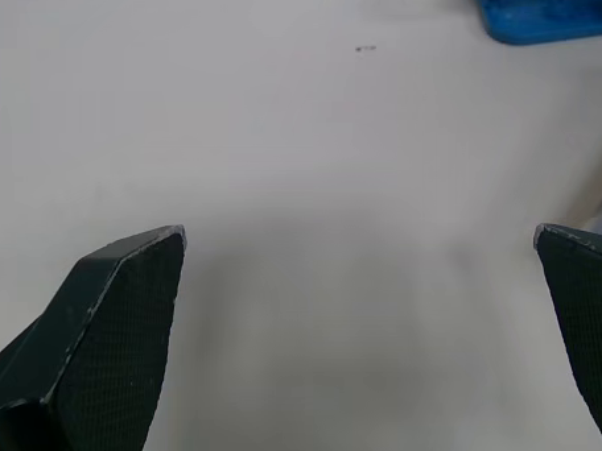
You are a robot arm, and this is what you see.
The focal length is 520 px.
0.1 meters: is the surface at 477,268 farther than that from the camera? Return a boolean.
true
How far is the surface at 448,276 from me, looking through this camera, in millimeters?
158 millimeters
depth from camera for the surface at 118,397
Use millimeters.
71 millimeters
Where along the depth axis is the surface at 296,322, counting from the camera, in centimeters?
15.5 centimeters
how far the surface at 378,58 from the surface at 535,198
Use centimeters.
10.6 centimeters
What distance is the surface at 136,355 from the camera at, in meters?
0.078 meters
